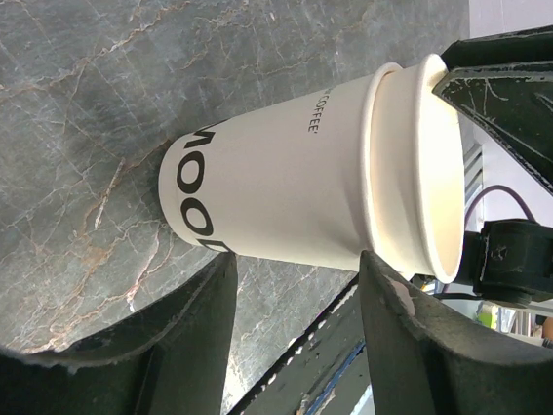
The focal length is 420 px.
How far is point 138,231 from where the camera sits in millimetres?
208

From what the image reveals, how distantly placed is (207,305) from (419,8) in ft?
1.52

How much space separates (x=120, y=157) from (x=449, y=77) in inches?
5.79

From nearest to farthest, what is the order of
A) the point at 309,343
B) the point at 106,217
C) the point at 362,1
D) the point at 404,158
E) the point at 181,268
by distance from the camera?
the point at 404,158
the point at 106,217
the point at 181,268
the point at 309,343
the point at 362,1

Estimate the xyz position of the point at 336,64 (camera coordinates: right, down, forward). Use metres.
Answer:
(0.049, -0.114, 0.334)

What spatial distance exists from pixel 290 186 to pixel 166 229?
9.2cm

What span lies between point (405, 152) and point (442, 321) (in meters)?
0.06

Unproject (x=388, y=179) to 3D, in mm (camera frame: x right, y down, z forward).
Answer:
(36, -9, 132)

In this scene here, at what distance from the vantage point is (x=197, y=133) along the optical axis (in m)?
0.21

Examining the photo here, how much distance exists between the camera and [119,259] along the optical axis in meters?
0.20

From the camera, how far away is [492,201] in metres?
0.74

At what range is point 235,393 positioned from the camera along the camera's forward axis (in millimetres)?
271

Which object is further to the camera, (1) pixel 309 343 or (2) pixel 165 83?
(1) pixel 309 343

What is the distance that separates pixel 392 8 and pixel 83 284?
0.37 metres

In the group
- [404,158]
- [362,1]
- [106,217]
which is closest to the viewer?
[404,158]

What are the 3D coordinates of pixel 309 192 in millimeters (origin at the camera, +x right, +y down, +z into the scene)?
(12, -5, 151)

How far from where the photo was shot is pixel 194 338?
8.9 centimetres

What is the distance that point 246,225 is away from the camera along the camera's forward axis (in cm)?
17.5

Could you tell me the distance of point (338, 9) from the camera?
329mm

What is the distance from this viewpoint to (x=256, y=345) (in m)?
0.28

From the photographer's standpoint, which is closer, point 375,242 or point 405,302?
point 405,302

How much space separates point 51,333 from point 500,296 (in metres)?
0.40
